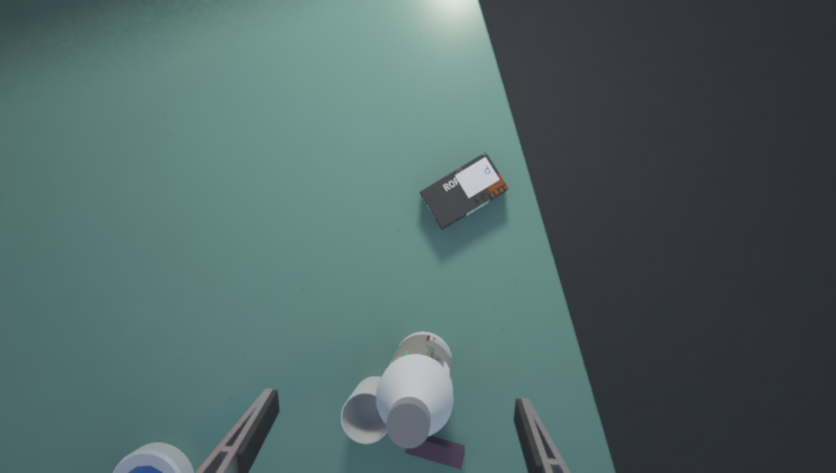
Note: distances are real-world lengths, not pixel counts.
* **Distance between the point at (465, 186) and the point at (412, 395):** 22.0 cm
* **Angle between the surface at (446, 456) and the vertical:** 90 deg
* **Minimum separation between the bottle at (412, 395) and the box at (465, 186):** 11.4 cm
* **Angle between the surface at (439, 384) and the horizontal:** 61 deg
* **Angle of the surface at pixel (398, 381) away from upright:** 29 deg
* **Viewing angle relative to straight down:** 5 deg
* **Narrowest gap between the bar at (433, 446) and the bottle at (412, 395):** 4.5 cm
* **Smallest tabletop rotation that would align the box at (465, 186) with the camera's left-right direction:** 31 deg
